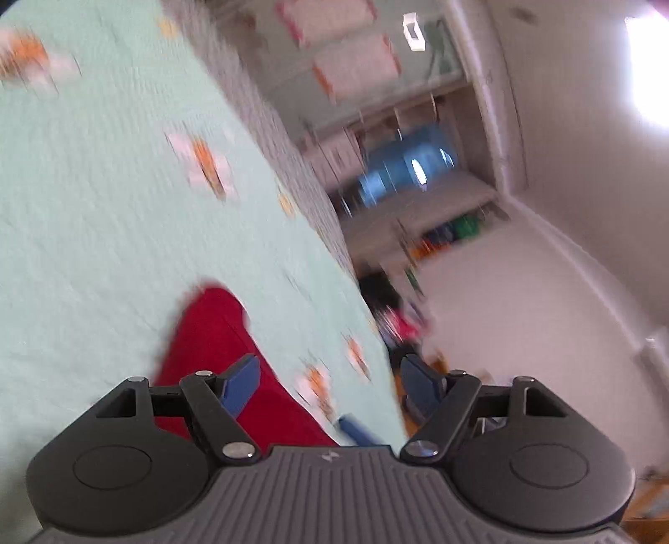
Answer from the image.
Q: Estimate the distance that separates the point at 253,32 and the point at 444,152.
1) 14.8ft
2) 7.5ft
3) 57.4ft
4) 29.2ft
A: 2
Q: distance camera the point at 438,41
1) 8.5ft
2) 12.7ft
3) 5.7ft
A: 3
Q: From the camera's point of view, is the point at 442,200 more than 4ft away?
1) No
2) Yes
A: 2
